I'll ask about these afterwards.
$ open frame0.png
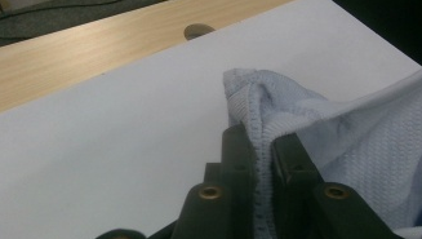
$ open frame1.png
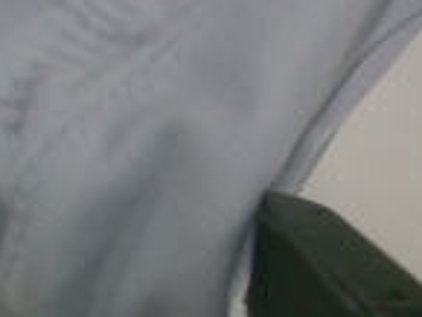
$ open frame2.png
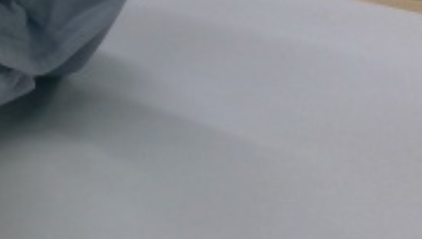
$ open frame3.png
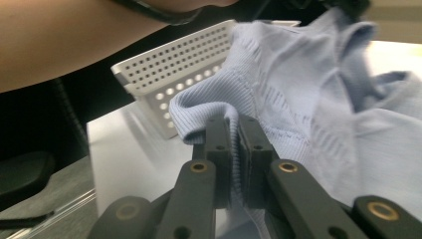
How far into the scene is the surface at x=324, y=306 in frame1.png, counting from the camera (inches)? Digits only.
3.2
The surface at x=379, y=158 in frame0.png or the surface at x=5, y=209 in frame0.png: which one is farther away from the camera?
surface at x=5, y=209 in frame0.png
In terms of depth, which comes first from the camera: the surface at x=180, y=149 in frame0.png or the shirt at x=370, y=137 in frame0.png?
shirt at x=370, y=137 in frame0.png
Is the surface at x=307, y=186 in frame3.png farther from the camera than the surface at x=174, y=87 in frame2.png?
Nope.
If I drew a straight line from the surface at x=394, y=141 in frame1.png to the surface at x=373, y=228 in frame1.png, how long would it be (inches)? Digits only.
1.4
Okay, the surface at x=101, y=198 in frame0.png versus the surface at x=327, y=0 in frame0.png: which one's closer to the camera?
surface at x=101, y=198 in frame0.png
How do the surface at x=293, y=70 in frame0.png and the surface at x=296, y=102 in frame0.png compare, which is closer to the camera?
surface at x=296, y=102 in frame0.png
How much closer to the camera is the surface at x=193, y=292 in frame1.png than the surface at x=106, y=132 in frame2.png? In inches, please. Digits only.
6.6
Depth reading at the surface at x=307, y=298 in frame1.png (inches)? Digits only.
3.4
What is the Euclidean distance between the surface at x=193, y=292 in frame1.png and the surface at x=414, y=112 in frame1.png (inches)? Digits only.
6.2
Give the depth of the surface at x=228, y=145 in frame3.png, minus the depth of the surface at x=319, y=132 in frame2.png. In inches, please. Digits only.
-7.7
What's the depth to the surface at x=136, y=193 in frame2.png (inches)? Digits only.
9.0
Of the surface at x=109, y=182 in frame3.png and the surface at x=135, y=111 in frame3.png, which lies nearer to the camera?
surface at x=109, y=182 in frame3.png
